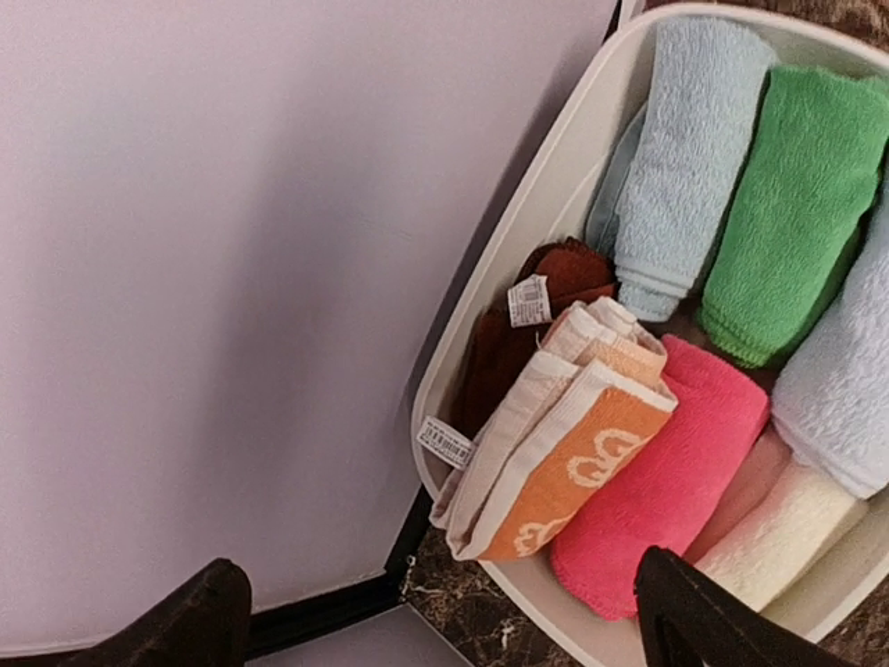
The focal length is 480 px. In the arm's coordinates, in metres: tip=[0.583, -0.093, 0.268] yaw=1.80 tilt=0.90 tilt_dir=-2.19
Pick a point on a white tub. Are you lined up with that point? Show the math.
White tub: at (547, 207)
Where the gripper would land if it went straight down: (651, 491)
Error right in the image ~ -0.050 m
Error up in the image ~ 0.170 m
Image right, in the arm's axes = (cos(yaw), sin(yaw)) = (cos(1.80), sin(1.80)) = (-0.227, 0.974)
Image up, in the arm's axes = (-sin(yaw), cos(yaw)) = (-0.974, -0.227)
Move = error right * image right + error up * image up = -0.050 * (-0.227, 0.974) + 0.170 * (-0.974, -0.227) = (-0.154, -0.087) m
Goal = tip + move = (0.583, -0.093) + (-0.154, -0.087) = (0.429, -0.180) m
Distance to move = sqrt((-0.154)**2 + (-0.087)**2) = 0.177 m
Lined up (within 0.02 m)? 0.177 >= 0.02, so no
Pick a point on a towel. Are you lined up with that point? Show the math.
Towel: at (711, 63)
Where the gripper would land if it went straight down: (651, 491)
Error right in the image ~ 0.074 m
Error up in the image ~ 0.209 m
Image right, in the arm's axes = (cos(yaw), sin(yaw)) = (cos(1.80), sin(1.80)) = (-0.227, 0.974)
Image up, in the arm's axes = (-sin(yaw), cos(yaw)) = (-0.974, -0.227)
Move = error right * image right + error up * image up = 0.074 * (-0.227, 0.974) + 0.209 * (-0.974, -0.227) = (-0.220, 0.025) m
Goal = tip + move = (0.583, -0.093) + (-0.220, 0.025) = (0.363, -0.068) m
Distance to move = sqrt((-0.220)**2 + 0.025**2) = 0.221 m
Lined up (within 0.02 m)? 0.221 >= 0.02, so no
